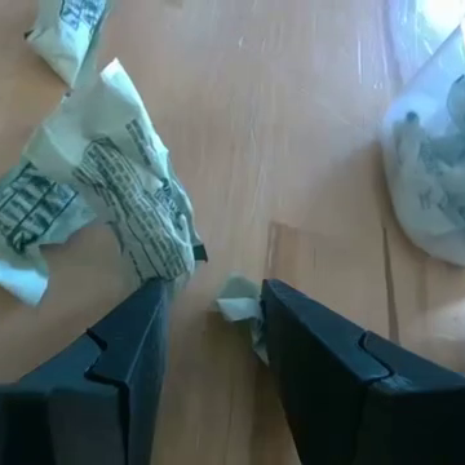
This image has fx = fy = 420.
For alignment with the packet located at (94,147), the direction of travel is left.
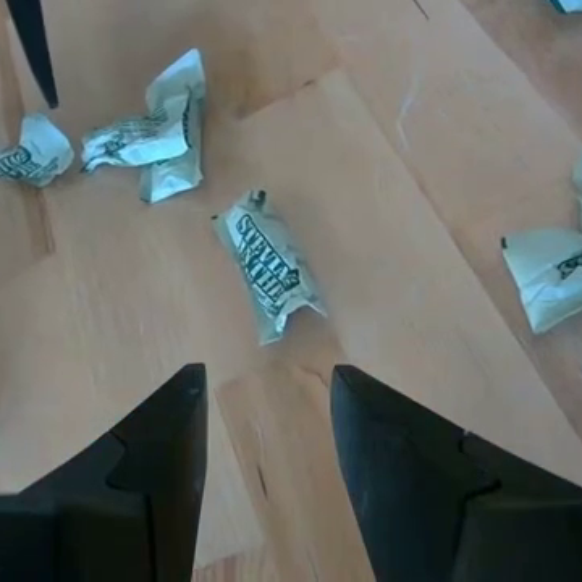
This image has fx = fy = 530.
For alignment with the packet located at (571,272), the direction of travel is right.
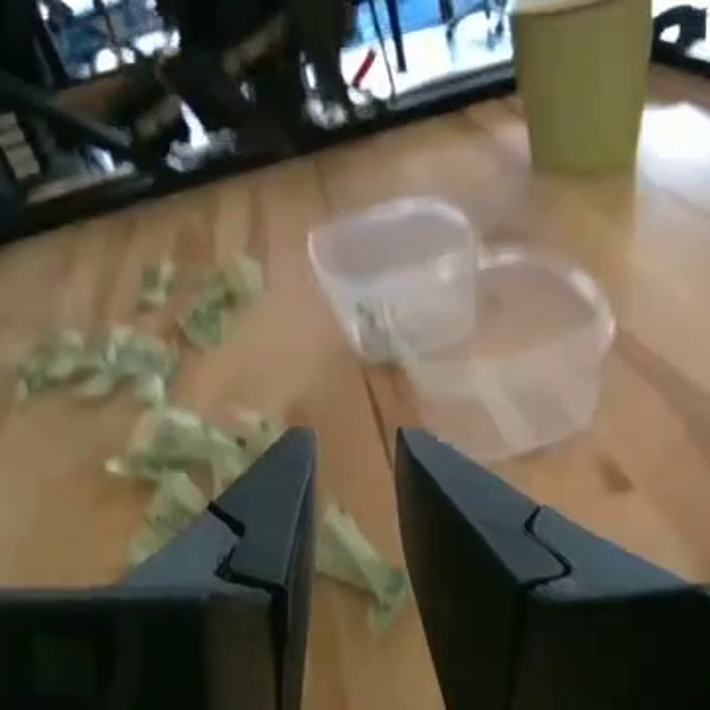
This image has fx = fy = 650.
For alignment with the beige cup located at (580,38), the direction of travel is right.
